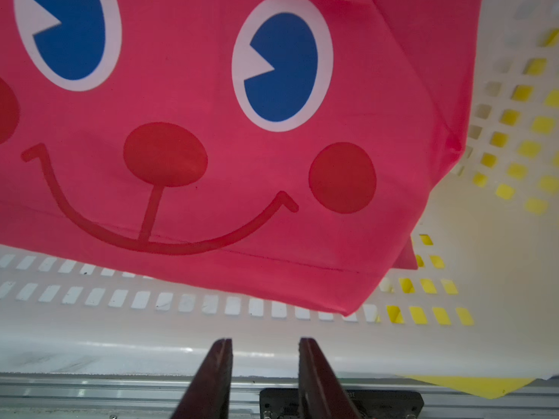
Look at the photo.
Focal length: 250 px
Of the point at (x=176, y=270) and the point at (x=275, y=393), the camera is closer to the point at (x=176, y=270).
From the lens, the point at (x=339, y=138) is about 13.7 cm away.
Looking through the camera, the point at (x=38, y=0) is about 10.5 cm away.
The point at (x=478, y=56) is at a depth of 14.4 cm.
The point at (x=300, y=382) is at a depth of 8.9 cm.
